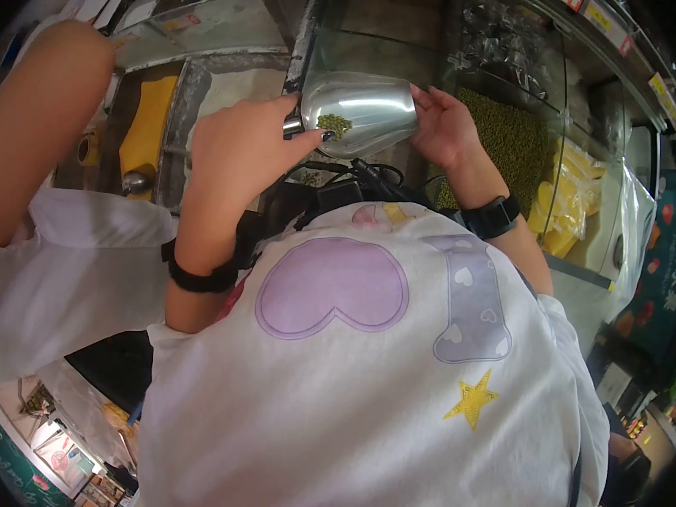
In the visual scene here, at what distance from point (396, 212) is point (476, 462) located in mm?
209

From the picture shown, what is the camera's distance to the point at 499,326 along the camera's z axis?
0.391 ft

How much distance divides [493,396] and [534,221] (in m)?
0.57

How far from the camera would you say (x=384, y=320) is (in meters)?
0.13

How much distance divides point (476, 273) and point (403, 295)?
0.05m

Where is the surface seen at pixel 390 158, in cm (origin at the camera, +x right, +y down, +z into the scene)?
(13.1, -23.7, 61.0)

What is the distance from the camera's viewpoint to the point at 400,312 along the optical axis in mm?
133

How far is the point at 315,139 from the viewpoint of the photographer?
0.21 meters

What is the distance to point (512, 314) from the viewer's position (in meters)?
0.12

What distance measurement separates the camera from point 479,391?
111 millimetres

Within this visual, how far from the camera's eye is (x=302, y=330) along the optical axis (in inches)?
5.04

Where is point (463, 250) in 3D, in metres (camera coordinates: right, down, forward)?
(0.078, -0.002, 0.149)

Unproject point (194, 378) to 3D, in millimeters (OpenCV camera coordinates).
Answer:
(-82, 72, 121)

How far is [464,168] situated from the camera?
241 mm

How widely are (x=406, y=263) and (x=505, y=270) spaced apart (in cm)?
6.7

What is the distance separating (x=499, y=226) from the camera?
0.748 feet
